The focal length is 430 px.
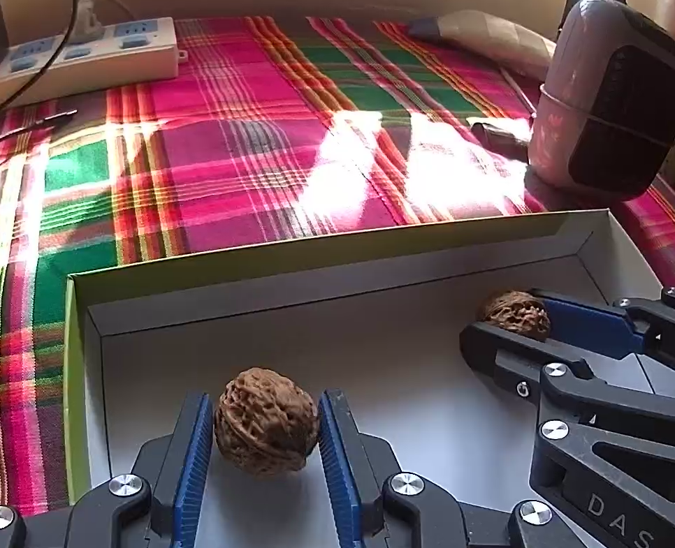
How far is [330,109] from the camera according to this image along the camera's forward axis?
10.38 inches

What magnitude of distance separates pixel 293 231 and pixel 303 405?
0.10 metres

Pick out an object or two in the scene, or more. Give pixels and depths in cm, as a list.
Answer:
- shallow box (335,276): 15.3 cm
- rounder walnut (265,421): 10.0 cm

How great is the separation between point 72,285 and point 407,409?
11.6cm

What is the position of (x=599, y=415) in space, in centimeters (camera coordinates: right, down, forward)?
(7.2, 3.6, 9.5)

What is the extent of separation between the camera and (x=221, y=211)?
0.18 m

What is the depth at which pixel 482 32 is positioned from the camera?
1.242 ft

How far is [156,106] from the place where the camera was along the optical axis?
235 millimetres

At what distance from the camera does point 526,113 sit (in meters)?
0.34

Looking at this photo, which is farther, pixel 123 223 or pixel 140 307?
pixel 123 223

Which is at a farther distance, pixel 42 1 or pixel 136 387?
pixel 42 1

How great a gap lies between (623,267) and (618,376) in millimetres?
55

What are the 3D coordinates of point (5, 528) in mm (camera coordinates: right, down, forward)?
(-57, 46, 49)

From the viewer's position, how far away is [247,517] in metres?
0.11

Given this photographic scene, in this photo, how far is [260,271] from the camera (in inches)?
5.47

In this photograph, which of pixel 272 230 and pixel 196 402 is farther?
pixel 272 230

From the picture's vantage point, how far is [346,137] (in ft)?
0.80

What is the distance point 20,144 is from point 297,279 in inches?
7.62
